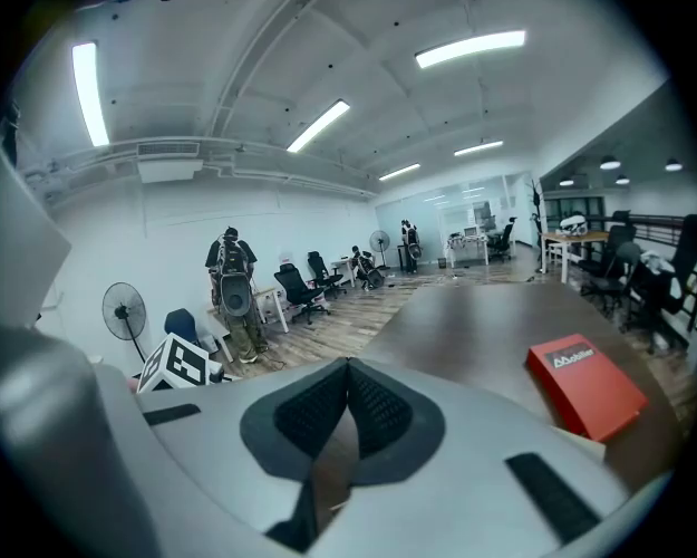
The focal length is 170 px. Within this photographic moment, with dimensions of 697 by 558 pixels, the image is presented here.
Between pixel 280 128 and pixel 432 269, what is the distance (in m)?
4.706

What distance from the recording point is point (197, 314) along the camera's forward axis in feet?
7.107

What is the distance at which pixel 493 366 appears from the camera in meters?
0.285

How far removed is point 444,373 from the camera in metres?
0.323

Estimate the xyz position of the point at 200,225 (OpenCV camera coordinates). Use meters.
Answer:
(-2.497, -0.890, 2.214)

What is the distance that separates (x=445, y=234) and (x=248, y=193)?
16.925ft

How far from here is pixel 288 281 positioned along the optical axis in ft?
9.406

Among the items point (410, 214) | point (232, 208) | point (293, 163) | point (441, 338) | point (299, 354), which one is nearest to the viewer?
point (441, 338)

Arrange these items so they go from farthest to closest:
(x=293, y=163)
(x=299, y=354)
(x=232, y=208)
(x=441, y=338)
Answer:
(x=293, y=163), (x=232, y=208), (x=299, y=354), (x=441, y=338)

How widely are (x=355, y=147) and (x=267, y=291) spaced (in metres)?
4.049

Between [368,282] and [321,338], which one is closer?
[321,338]

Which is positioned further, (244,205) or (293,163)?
(293,163)

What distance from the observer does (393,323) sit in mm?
610

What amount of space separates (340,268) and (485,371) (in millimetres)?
4260

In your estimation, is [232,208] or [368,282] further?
[368,282]

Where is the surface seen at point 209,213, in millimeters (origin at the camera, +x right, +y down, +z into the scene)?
(-2419, -1131, 2311)

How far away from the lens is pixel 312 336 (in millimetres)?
2150

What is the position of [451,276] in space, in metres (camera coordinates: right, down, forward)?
(2.217, -0.059, 3.307)

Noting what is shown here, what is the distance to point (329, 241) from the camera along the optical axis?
436.4 centimetres

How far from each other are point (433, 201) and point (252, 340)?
18.097ft

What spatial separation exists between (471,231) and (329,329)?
3.939 metres

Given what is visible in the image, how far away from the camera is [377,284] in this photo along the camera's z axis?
3.857m

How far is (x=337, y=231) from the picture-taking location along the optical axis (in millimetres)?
4579
